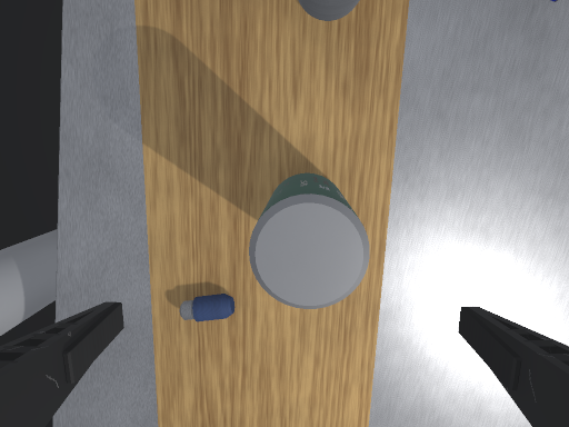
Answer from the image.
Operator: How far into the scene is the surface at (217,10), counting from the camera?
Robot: Around 27.5 centimetres.
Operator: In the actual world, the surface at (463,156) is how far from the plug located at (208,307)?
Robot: It comes to 25.3 centimetres.
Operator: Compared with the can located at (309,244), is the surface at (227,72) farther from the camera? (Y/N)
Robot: Y
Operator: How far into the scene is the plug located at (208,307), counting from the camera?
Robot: 30.7 centimetres from the camera.
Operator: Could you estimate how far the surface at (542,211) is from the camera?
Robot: Approximately 29.6 centimetres.
